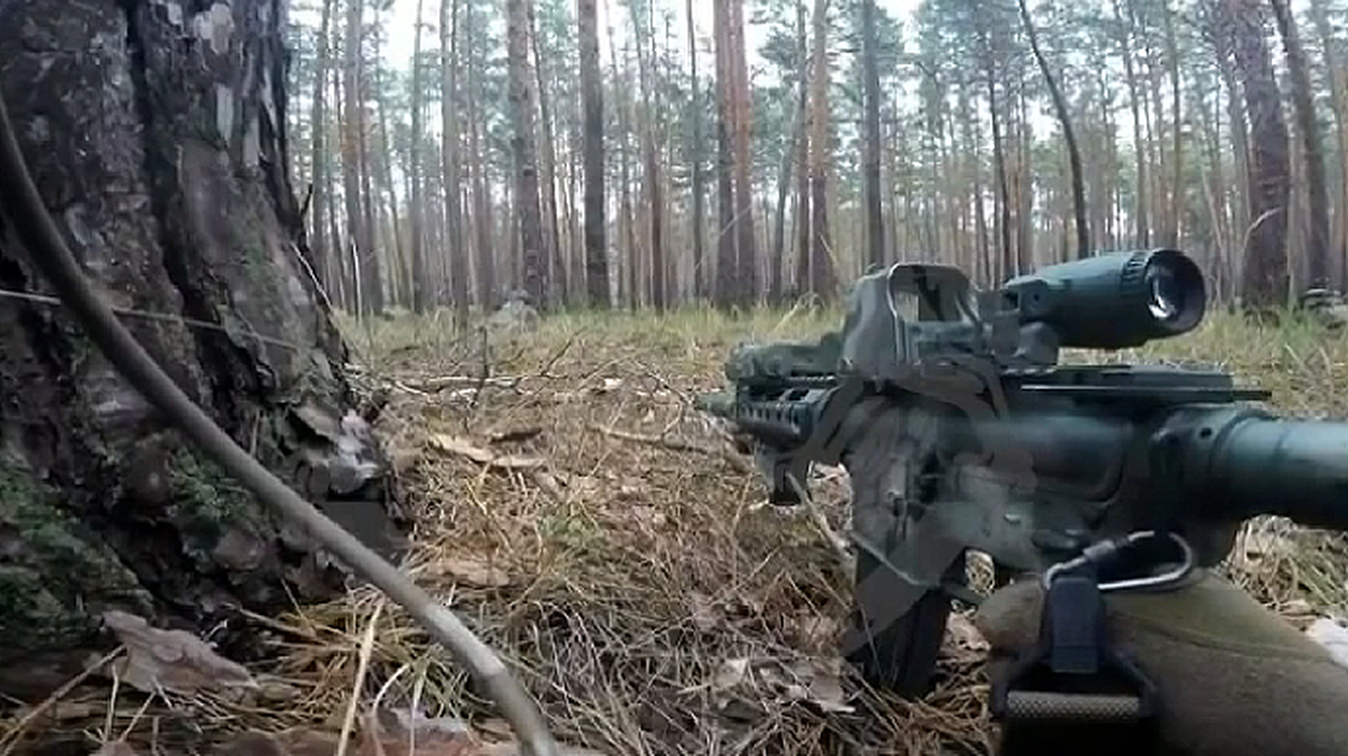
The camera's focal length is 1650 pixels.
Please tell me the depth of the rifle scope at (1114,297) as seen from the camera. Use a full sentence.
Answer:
The depth of the rifle scope at (1114,297) is 730 millimetres.
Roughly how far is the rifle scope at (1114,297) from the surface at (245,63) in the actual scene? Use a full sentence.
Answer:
A straight line from the rifle scope at (1114,297) to the surface at (245,63) would be 435 millimetres long.
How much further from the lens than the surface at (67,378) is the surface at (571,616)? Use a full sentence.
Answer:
From the viewpoint, the surface at (571,616) is farther than the surface at (67,378) by approximately 118 millimetres.
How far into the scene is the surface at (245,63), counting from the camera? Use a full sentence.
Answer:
Along the camera's viewing axis, the surface at (245,63) is 822 millimetres out.
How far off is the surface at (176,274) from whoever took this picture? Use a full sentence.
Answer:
The distance between the camera and the surface at (176,274) comes out to 761 millimetres.
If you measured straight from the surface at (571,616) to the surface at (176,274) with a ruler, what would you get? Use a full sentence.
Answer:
The vector from the surface at (571,616) to the surface at (176,274) has a length of 251 millimetres.
